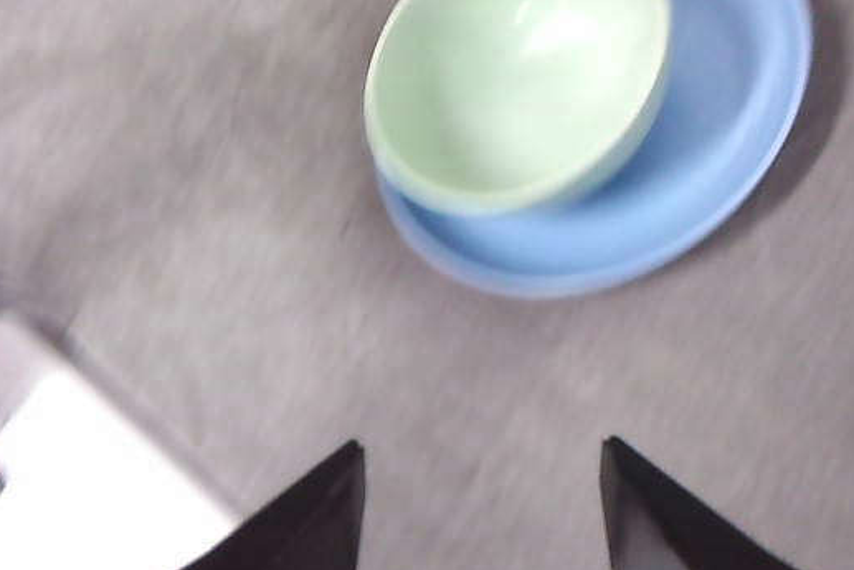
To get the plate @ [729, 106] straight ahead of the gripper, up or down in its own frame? up
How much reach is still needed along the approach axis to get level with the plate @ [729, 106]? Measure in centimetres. approx. 21.9cm
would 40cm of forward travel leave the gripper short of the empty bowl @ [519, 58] no
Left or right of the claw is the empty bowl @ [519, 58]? right
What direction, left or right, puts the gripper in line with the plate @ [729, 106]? right
